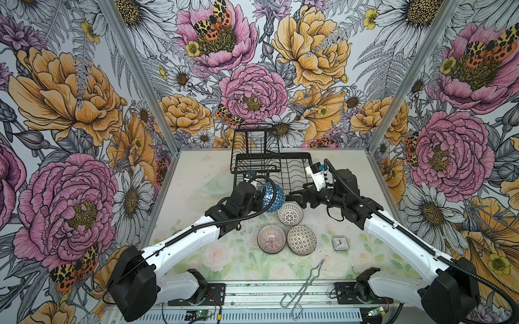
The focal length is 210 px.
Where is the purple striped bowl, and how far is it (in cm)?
(271, 239), 86.7 cm
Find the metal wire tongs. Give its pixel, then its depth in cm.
(295, 297), 75.0 cm
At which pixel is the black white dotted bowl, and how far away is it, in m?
(301, 240), 0.858 m
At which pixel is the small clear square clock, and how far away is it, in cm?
(340, 243), 85.8 cm
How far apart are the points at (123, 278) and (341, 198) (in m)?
0.584
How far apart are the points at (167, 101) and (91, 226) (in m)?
0.644
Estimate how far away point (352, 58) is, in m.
0.883
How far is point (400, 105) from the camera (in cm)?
100.9
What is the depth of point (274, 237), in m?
0.869
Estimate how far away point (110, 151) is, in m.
0.746
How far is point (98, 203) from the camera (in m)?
0.694
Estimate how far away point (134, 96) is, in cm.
88.8
